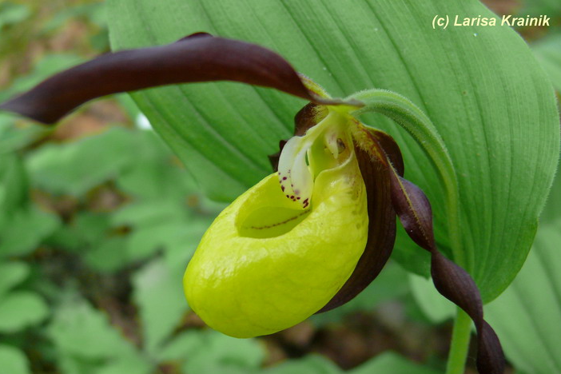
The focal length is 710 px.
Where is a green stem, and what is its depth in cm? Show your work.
Location: (427, 146)
Edge pixels: (386, 90), (467, 264)
Span in pixels = √((467 − 386)² + (264 − 90)²) = 192 px
Real span ≈ 2.9 cm
Depth = focal length × real span ÷ span in pixels = 710 × 2.9 ÷ 192 = 10.7 cm
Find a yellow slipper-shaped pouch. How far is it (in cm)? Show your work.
Location: (278, 254)
Edge pixels: (200, 315), (364, 187)
Span in pixels = √((364 − 200)² + (315 − 187)²) = 208 px
Real span ≈ 3.2 cm
Depth = focal length × real span ÷ span in pixels = 710 × 3.2 ÷ 208 = 10.9 cm
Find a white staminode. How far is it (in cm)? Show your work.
Location: (302, 157)
Edge pixels: (286, 196), (332, 111)
Span in pixels = √((332 − 286)² + (196 − 111)²) = 97 px
Real span ≈ 1.6 cm
Depth = focal length × real span ÷ span in pixels = 710 × 1.6 ÷ 97 = 11.7 cm
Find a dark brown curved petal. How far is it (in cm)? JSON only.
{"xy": [161, 71], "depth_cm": 9.0}
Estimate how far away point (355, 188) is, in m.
0.116
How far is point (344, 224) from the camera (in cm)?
11.2
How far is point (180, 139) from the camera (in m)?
0.140
